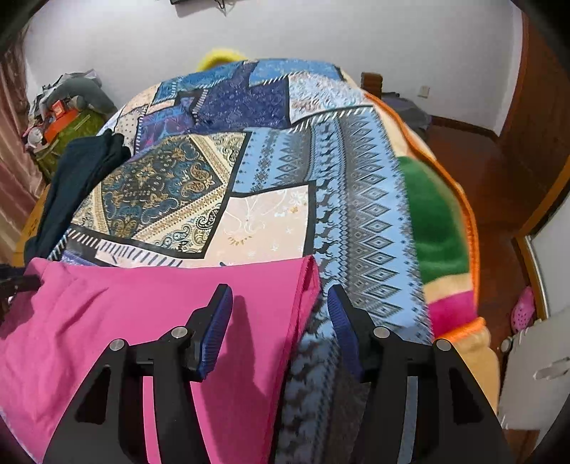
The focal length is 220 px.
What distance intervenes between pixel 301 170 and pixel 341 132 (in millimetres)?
76

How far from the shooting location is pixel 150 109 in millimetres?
440

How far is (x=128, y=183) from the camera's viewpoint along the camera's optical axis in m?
0.245

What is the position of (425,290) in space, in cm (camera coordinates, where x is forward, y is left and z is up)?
(12.5, -10.2, -3.7)

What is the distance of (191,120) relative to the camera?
39.5 cm

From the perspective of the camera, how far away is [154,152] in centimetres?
26.8

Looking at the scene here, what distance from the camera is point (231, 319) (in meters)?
0.128

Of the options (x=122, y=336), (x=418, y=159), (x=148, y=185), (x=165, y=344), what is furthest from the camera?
(x=148, y=185)

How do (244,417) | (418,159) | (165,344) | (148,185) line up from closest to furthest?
(165,344) < (244,417) < (418,159) < (148,185)

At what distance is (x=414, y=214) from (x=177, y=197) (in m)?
0.243

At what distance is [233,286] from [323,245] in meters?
0.076

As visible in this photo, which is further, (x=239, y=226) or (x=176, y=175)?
(x=176, y=175)

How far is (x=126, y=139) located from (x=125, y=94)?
1150 millimetres

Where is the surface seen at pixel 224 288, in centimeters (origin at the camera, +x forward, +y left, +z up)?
(11.3, 2.9, -2.8)

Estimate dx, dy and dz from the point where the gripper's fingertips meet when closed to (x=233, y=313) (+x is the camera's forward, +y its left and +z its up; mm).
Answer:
(1, 29, -11)

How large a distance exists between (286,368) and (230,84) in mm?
506

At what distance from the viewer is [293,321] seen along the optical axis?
0.119m

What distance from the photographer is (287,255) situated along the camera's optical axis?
6.86 inches

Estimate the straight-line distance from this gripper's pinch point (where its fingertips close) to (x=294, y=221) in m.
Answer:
0.081

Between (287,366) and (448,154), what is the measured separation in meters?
1.511

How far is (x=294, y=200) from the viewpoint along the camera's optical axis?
20.4 cm

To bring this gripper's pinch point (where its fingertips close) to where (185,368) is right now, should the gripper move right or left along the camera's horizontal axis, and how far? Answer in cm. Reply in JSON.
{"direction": "left", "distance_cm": 3.4}

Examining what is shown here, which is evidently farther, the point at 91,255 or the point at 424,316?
the point at 91,255

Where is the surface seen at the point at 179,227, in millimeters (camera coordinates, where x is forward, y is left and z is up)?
(220, 107, 11)

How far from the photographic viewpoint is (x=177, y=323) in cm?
14.1

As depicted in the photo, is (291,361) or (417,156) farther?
(417,156)

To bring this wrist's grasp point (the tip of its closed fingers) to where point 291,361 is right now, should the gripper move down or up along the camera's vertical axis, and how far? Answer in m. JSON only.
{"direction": "down", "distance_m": 0.036}
